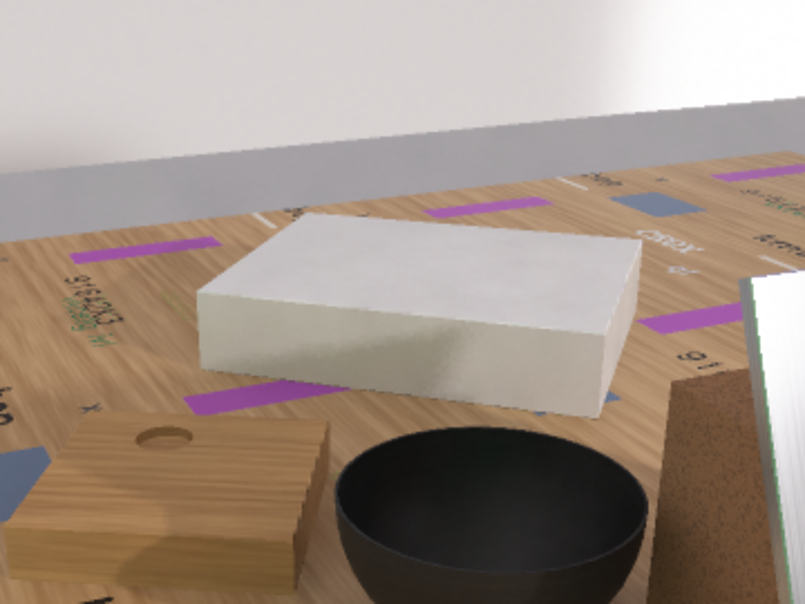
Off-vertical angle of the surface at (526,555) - 42 deg
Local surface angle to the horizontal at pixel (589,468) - 84 deg
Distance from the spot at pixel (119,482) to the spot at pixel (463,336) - 17 centimetres
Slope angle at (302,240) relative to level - 0 deg
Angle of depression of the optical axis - 19 deg
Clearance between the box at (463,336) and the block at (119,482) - 8 centimetres
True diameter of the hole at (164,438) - 2 centimetres
